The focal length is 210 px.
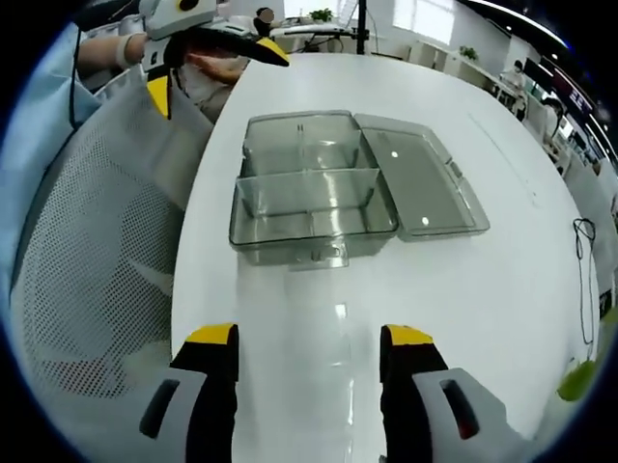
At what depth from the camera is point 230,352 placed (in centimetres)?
7.5

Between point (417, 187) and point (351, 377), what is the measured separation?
175 mm

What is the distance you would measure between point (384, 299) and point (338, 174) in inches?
4.16

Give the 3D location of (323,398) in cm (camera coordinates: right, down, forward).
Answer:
(1.1, 12.2, 11.6)

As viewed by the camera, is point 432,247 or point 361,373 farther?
point 432,247

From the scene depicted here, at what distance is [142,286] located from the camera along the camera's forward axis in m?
0.148

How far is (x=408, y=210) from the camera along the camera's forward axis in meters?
0.156

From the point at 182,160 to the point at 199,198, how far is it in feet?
0.302

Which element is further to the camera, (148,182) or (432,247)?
(148,182)

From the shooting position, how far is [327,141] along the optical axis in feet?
0.759

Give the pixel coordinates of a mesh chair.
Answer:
[98,271]

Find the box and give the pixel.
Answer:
(319, 193)

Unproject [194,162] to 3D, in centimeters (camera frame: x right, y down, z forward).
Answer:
(-17.0, -10.8, 25.3)

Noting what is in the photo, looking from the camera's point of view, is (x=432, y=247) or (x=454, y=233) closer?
(x=454, y=233)

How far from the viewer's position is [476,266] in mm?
159

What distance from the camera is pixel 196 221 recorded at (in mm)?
190

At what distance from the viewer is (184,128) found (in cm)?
23.4

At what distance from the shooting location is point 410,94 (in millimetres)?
343

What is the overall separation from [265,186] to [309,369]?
5.70 inches
